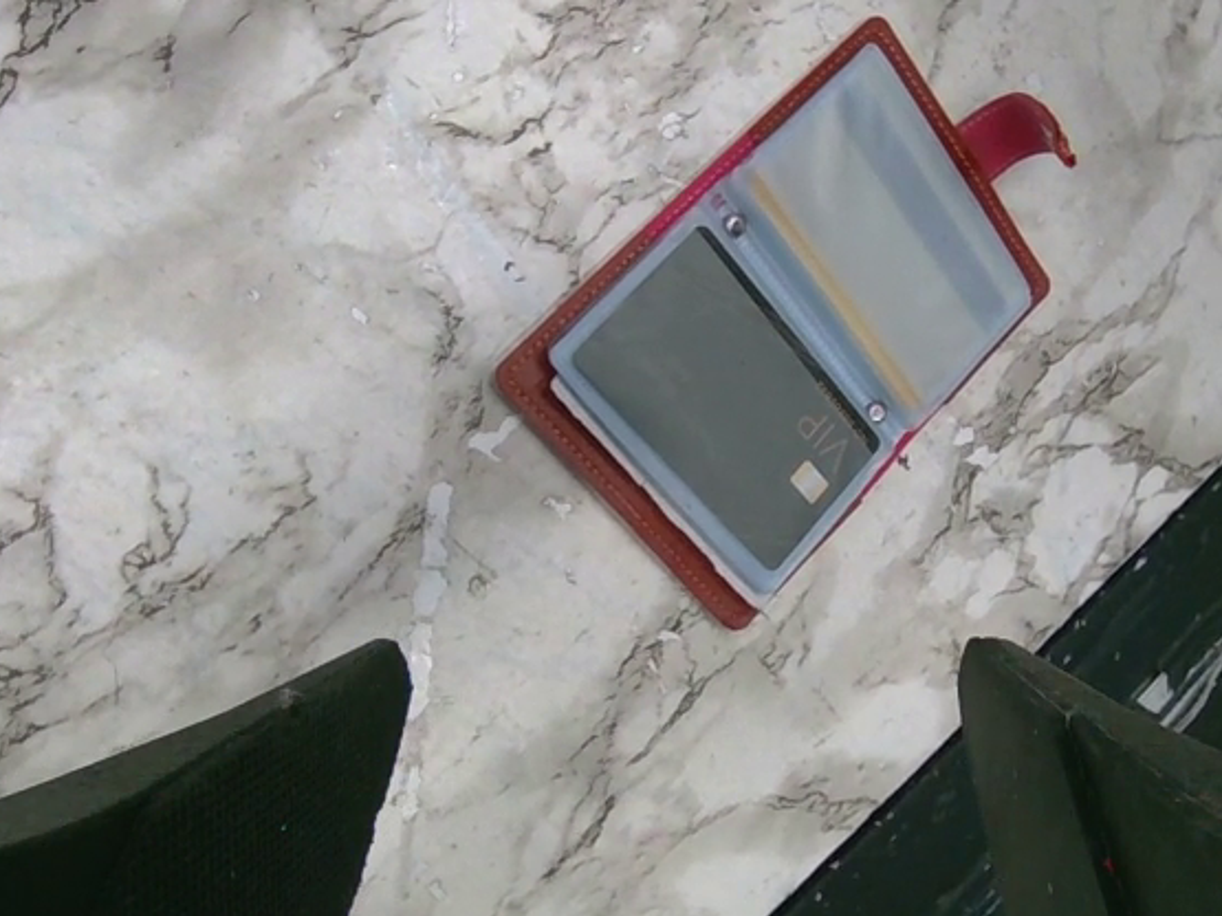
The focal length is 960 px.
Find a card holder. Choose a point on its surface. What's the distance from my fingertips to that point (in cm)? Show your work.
Where the fingertips would meet: at (682, 659), depth ≈ 14.9 cm
Card holder: at (729, 379), depth ≈ 26.7 cm
Ahead = object depth − fingertip depth = 26.7 − 14.9 = 11.8 cm
Right of the fingertips ≈ 0.8 cm
Down from the fingertips ≈ -6.3 cm
Total distance = √(ahead² + right² + down²) = √(11.8² + 0.8² + (-6.3)²) = 13.4 cm
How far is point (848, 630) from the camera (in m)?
0.309
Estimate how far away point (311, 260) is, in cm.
22.8
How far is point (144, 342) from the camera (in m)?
0.216
